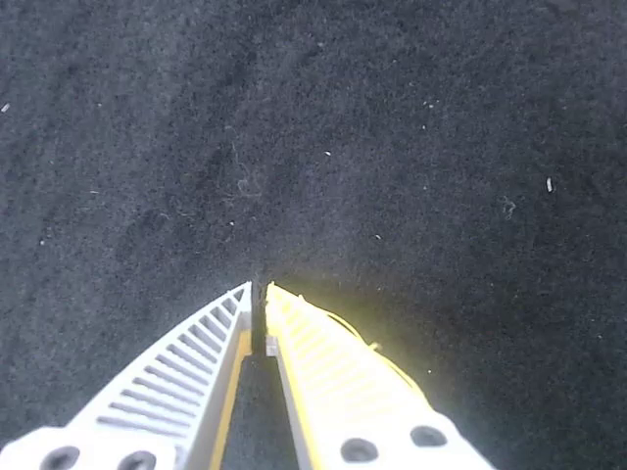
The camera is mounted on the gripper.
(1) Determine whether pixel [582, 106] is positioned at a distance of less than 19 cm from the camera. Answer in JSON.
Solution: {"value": true}
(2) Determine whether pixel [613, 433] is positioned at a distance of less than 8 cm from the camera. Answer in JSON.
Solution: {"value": false}
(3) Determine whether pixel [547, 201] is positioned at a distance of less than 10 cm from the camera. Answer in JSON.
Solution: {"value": false}
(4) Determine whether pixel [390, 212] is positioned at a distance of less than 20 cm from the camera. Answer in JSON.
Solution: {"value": true}
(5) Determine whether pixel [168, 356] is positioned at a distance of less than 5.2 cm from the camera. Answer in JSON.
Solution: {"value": false}
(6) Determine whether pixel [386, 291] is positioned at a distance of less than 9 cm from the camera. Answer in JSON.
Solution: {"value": false}
